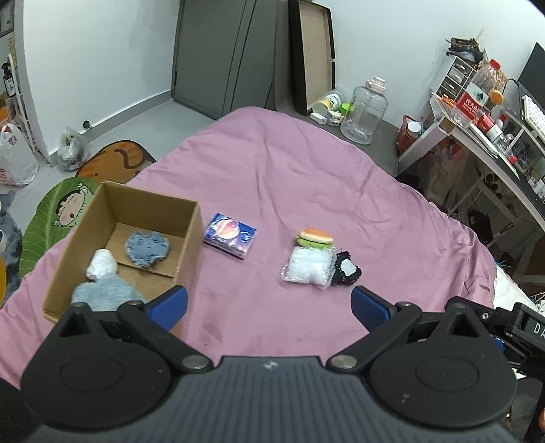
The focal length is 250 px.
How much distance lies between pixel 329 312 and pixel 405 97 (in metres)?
0.97

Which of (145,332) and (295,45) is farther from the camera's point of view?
(295,45)

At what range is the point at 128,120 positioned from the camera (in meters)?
1.26

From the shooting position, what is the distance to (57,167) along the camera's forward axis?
927mm

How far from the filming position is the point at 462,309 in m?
0.07

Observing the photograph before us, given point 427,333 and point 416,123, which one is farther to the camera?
point 416,123

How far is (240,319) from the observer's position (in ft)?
1.09

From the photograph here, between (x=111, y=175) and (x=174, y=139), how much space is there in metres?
0.41

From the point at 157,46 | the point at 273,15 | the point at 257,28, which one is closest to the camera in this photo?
the point at 273,15

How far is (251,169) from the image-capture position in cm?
50.7

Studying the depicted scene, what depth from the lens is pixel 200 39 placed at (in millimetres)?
1115

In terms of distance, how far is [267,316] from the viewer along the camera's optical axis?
0.34 m

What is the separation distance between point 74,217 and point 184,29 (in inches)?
47.42

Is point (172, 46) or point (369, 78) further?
point (172, 46)

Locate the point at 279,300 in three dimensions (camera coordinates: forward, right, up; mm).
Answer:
(362, 15, -108)

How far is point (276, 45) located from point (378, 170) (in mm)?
474

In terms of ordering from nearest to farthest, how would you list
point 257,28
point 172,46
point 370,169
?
point 370,169
point 257,28
point 172,46

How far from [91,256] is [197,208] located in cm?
17.7

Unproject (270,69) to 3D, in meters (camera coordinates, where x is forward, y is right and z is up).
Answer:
(1.081, 0.006, 0.778)

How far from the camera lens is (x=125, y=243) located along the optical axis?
348mm

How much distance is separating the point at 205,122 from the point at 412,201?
1.25 meters

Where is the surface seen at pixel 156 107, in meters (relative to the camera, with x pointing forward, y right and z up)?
(1.396, -0.734, 0.771)

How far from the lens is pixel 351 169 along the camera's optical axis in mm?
586
